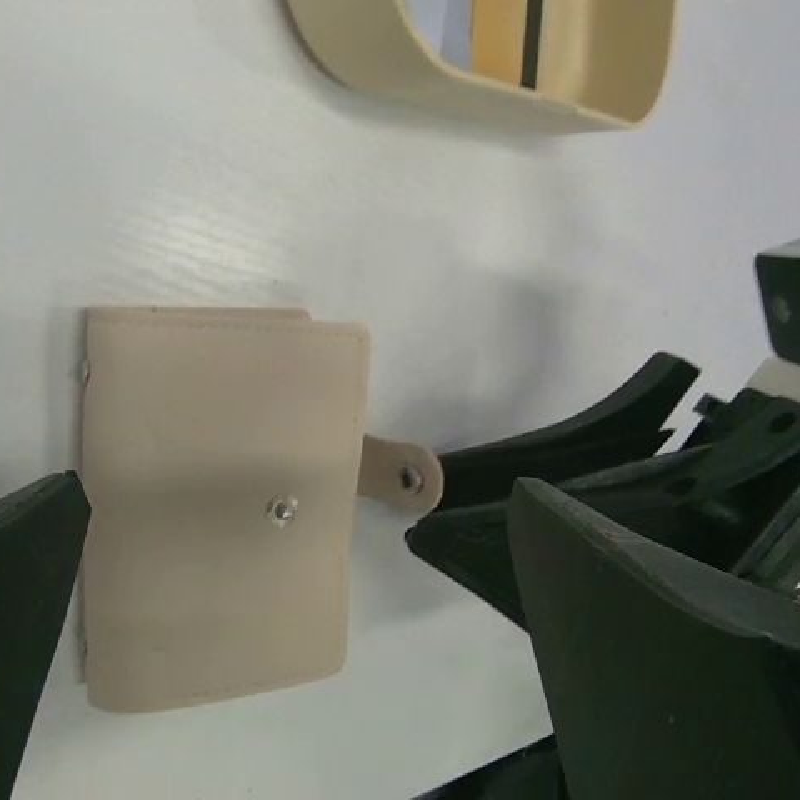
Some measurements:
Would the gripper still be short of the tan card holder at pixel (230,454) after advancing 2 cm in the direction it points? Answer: Yep.
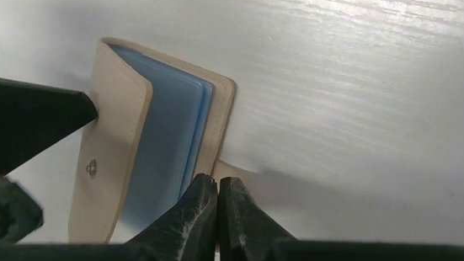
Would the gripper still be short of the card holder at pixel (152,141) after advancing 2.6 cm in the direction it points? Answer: Yep.
